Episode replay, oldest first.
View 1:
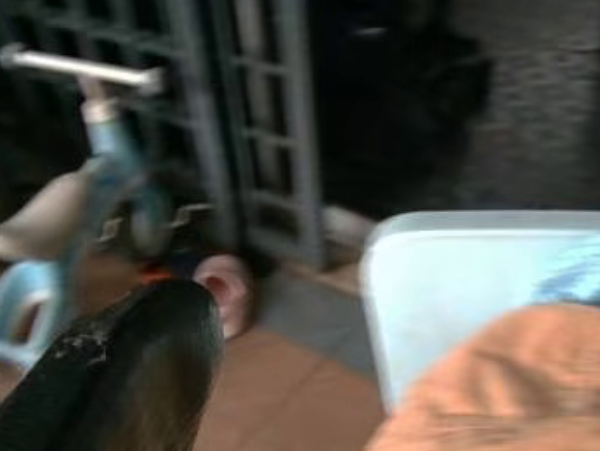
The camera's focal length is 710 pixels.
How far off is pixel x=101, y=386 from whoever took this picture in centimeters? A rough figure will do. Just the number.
7
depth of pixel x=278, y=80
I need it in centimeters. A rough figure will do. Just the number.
111
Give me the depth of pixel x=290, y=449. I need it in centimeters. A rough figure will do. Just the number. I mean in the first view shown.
98
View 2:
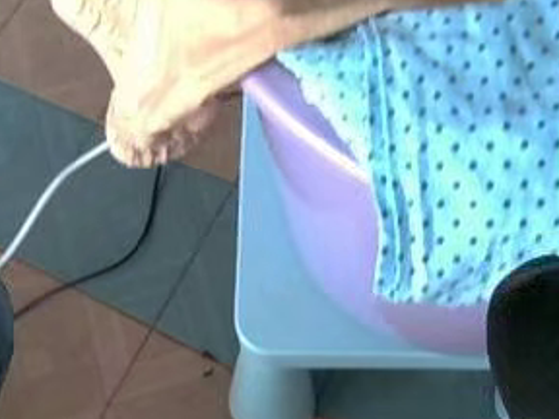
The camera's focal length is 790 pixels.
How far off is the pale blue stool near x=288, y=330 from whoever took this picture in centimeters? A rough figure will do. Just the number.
52
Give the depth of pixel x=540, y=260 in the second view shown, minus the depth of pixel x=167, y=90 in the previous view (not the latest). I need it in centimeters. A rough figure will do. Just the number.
-112
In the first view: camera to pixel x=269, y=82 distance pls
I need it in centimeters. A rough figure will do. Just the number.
112
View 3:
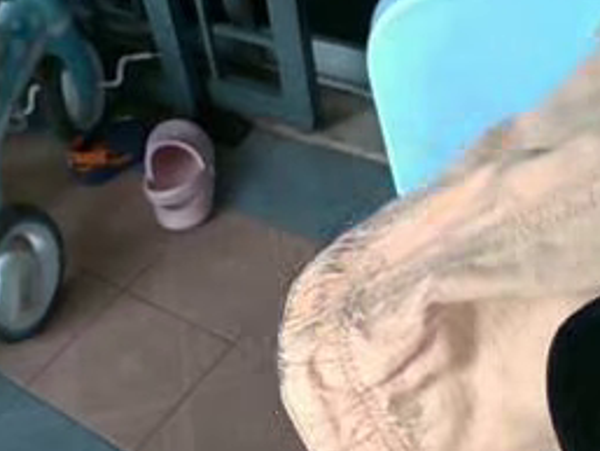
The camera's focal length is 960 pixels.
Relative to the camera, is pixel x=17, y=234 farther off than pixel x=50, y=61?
No
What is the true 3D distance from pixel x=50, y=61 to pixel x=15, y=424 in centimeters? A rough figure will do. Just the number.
50
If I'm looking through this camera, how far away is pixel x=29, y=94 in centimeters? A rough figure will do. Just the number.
128
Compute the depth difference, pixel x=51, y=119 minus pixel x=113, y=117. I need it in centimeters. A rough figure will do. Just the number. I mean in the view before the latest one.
52
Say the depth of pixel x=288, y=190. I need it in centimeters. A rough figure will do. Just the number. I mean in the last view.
120
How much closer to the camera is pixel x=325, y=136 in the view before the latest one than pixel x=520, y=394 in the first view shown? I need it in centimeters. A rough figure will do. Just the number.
11
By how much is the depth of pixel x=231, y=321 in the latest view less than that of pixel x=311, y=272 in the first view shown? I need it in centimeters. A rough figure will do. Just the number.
17
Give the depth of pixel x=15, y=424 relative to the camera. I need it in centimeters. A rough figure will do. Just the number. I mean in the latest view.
101
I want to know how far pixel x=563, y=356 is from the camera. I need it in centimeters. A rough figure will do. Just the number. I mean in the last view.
10
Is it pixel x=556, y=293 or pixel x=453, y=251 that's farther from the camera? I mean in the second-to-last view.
pixel x=453, y=251
